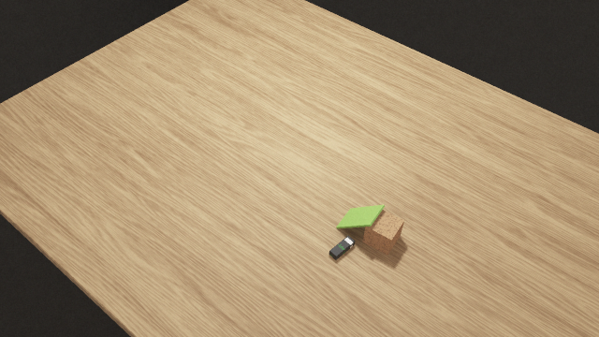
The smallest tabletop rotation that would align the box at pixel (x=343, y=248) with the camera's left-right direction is 43 deg.
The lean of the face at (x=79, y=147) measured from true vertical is 90 deg.
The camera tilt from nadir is 42 deg.
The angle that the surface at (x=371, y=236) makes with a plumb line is 0 deg.
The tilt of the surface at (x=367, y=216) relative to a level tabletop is 42 deg.
